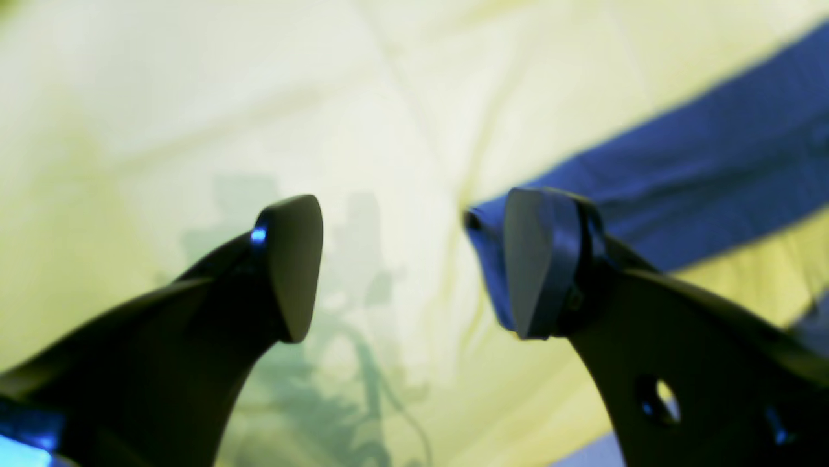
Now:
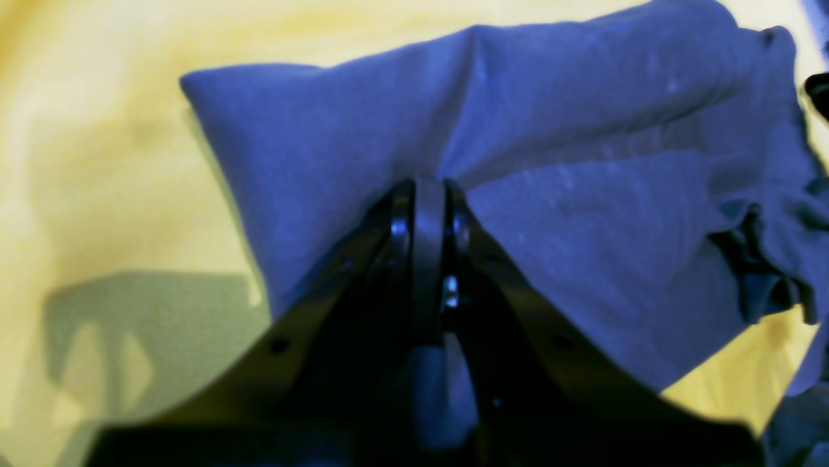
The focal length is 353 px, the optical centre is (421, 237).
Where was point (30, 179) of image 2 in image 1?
[503, 180]
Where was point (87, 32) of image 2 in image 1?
[506, 141]
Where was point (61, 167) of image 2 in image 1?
[508, 176]
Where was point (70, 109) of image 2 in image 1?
[507, 162]
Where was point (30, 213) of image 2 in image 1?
[505, 188]
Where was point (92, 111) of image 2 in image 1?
[511, 161]
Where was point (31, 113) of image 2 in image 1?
[500, 164]
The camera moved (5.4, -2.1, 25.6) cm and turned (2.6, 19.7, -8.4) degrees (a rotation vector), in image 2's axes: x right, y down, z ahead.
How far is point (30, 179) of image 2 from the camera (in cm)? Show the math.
Match in image 1: (503, 180)
Lens distortion: too large to triangulate
Depth by eye ≈ 7.6 cm
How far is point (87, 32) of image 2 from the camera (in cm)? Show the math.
Match in image 1: (506, 141)
Lens distortion: too large to triangulate
Depth by eye ≈ 8.1 cm
